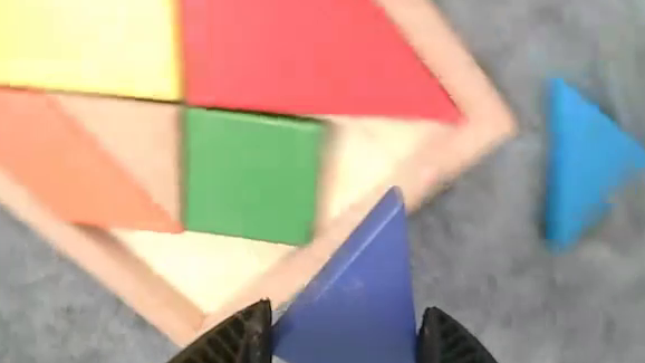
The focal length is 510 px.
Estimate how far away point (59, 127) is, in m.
0.14
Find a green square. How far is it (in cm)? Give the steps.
Position in the image: (253, 171)
Edge pixels: (184, 169), (318, 184)
Size in the image = √((318 - 184)² + (184 - 169)²) = 135 px
True size ≈ 3.7 cm
Distance = focal length · true size / size in the image = 510 · 3.7 / 135 = 14.0 cm
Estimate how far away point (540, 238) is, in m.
0.16
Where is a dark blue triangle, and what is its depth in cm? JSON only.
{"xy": [358, 317], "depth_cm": 11.8}
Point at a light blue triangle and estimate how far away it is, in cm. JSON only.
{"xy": [583, 161], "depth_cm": 13.9}
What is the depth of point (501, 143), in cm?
14.6
